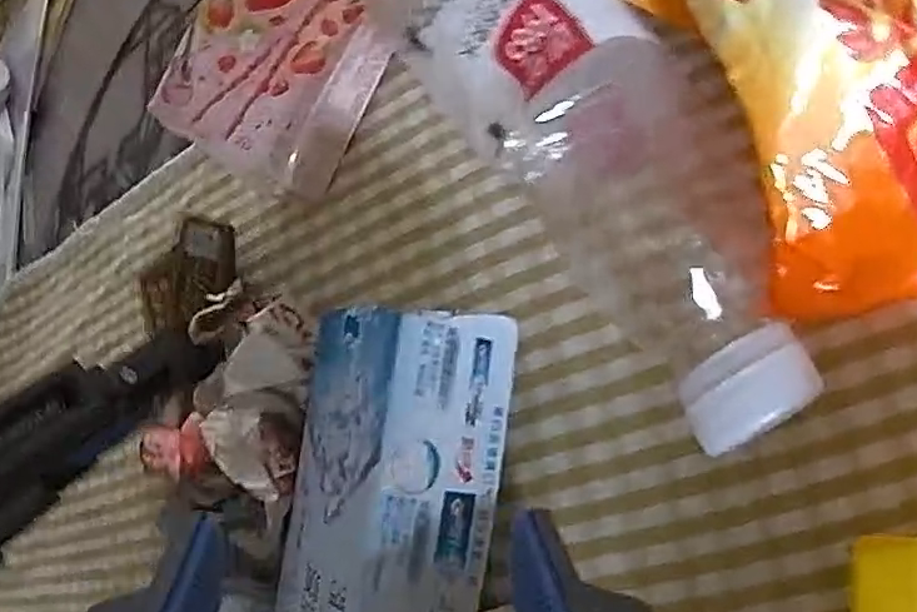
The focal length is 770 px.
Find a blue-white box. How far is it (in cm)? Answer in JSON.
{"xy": [410, 394], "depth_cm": 18.7}
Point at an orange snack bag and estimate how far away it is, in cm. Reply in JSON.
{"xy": [911, 113], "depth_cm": 12.6}
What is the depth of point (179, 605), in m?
0.096
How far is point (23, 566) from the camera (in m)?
0.392
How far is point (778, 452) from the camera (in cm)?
16.4
